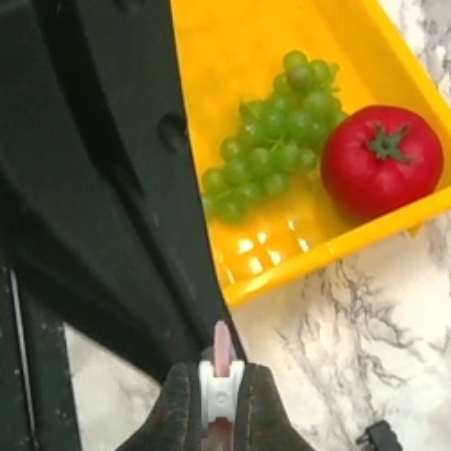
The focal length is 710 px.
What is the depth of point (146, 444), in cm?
9.9
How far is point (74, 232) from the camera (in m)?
0.16
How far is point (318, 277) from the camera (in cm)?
49.8
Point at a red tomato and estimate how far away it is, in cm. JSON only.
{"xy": [383, 159], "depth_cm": 45.6}
